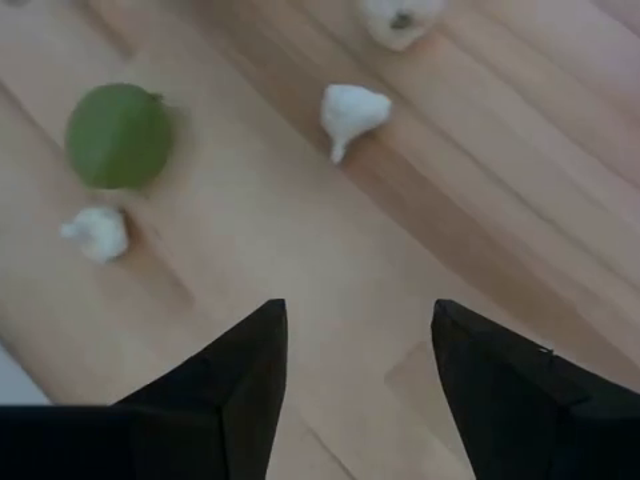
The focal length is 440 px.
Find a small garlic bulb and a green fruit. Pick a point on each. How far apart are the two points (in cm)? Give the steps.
Small garlic bulb: at (96, 231), depth ≈ 24.3 cm
Green fruit: at (122, 134), depth ≈ 22.7 cm
Gap in the image plane ≈ 5.5 cm
Depth gap = 24.3 − 22.7 = 1.6 cm
Distance = √(gap in the image plane² + depth gap²) = √(5.5² + 1.6²) = 5.7 cm
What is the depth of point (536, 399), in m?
0.063
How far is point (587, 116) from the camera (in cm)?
21.0
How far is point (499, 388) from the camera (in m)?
0.074
